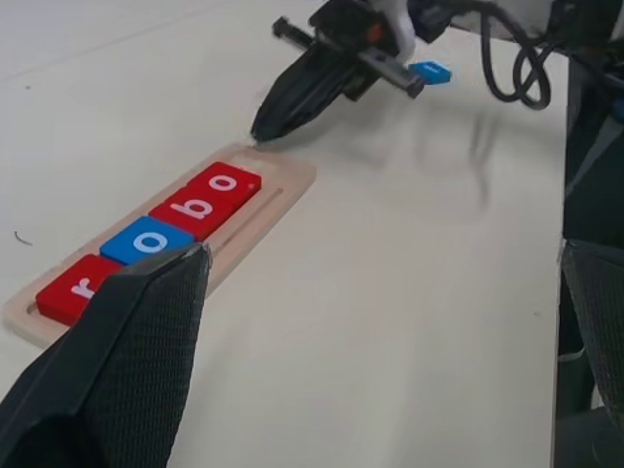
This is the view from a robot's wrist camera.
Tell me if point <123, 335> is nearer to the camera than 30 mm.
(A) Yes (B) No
B
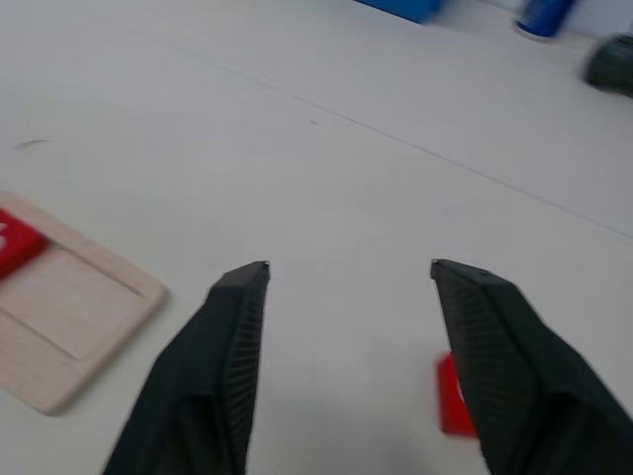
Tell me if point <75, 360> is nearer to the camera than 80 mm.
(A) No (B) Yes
A
